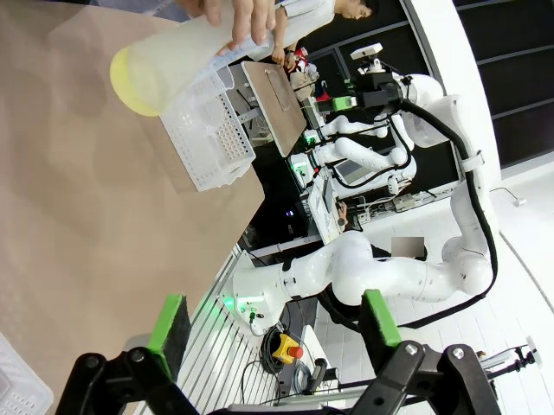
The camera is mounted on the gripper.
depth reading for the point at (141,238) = 44 cm
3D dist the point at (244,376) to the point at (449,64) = 429 cm
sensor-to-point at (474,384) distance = 8 cm
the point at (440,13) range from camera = 310 cm
